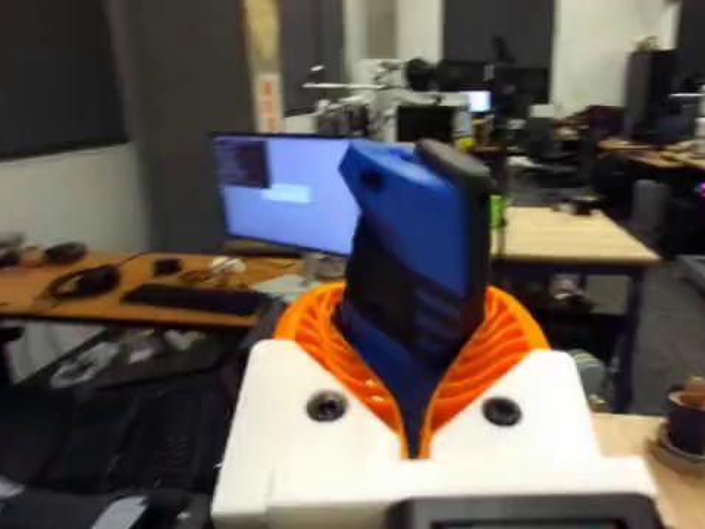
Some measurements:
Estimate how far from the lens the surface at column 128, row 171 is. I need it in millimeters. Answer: It's roughly 2906 mm from the lens.
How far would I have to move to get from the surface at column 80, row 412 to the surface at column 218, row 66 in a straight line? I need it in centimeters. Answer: I'd say 224.7 cm.
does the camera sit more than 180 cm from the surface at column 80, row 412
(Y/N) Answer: N
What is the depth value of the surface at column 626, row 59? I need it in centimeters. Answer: Estimated at 588.3 cm.
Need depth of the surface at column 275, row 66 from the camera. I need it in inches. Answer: Depth: 120.7 in.
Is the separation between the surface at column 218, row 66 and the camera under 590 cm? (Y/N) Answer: Y
